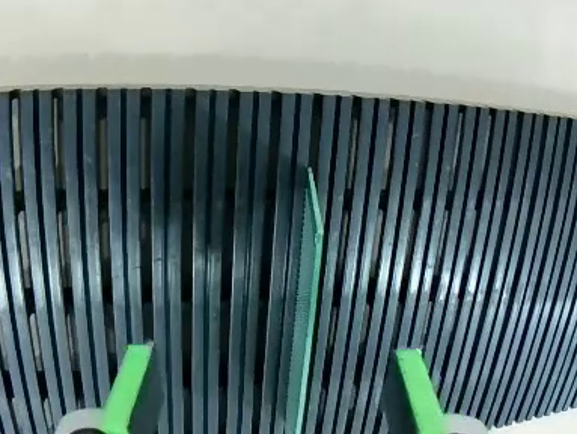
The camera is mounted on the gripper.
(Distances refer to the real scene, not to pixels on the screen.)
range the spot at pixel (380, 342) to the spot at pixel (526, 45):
16 cm
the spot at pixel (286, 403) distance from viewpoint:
24 cm
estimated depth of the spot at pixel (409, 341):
25 cm
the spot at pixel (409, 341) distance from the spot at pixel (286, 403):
6 cm
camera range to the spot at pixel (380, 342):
25 cm
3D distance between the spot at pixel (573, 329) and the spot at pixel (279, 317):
18 cm
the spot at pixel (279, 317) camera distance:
23 cm
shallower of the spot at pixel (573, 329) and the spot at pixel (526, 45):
the spot at pixel (526, 45)
